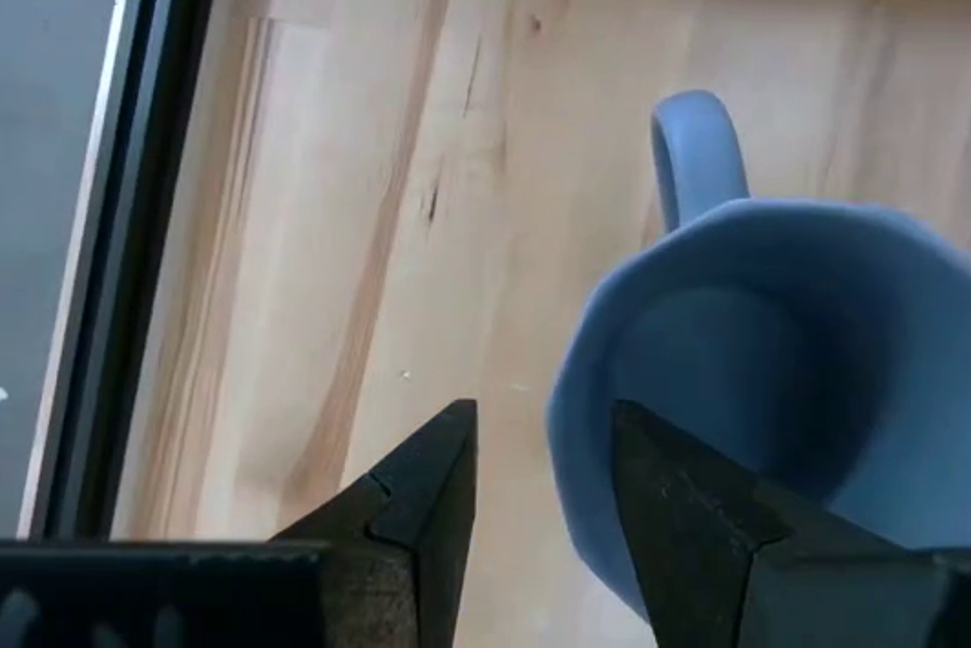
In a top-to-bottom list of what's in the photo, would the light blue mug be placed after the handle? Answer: yes
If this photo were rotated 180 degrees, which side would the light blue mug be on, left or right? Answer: left
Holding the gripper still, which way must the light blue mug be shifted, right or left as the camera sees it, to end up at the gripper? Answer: left
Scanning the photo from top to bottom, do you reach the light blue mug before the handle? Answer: no
